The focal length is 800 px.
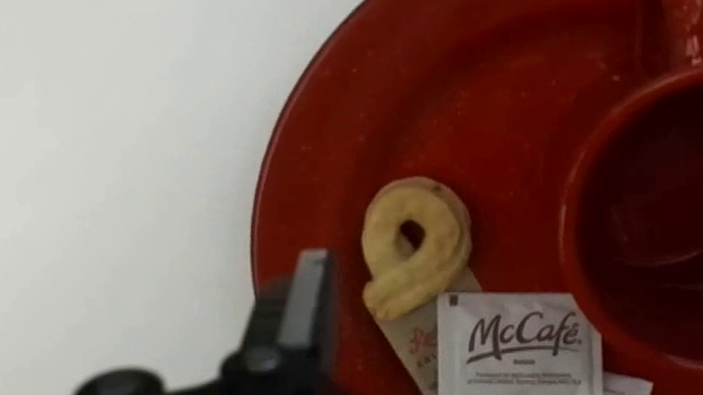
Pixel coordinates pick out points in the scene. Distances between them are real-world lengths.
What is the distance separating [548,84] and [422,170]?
0.056 m

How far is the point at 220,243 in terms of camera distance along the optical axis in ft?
1.080

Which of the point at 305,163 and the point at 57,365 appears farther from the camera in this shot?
the point at 57,365

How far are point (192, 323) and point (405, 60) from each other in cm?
14.5

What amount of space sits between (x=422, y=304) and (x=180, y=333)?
0.108 metres

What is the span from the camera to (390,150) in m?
0.295

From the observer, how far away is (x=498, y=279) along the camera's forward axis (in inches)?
11.95

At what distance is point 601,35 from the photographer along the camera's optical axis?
27.6cm

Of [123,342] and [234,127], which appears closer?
[234,127]

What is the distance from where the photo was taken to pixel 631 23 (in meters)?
0.271

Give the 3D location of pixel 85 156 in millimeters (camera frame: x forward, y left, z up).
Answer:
(326, 105, 17)

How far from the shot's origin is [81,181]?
329mm

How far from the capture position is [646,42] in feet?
0.874

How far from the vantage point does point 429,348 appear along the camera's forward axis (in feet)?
1.011

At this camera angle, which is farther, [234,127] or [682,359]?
[234,127]

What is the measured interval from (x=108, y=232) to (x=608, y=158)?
0.655 feet

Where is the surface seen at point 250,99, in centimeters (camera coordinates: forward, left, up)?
(31.3, 3.9, 3.8)

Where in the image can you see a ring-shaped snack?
[417, 271]
